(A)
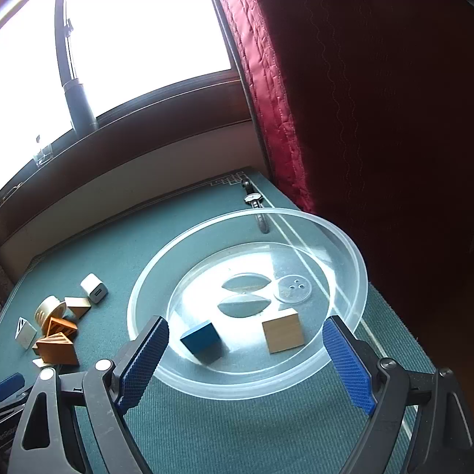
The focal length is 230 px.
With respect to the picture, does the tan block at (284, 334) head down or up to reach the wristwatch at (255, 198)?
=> up
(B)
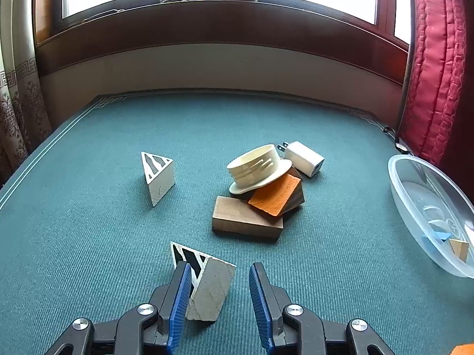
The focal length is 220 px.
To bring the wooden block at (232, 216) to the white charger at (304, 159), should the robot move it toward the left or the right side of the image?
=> right
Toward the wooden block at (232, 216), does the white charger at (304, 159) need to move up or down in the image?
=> down
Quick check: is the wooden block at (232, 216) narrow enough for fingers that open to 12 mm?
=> No
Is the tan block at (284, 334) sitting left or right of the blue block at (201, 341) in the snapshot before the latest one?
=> right
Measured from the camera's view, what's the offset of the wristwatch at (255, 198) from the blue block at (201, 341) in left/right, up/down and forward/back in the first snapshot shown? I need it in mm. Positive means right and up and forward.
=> (51, 169, 197)
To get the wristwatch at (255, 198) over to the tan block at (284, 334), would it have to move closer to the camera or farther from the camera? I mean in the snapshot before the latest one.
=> closer
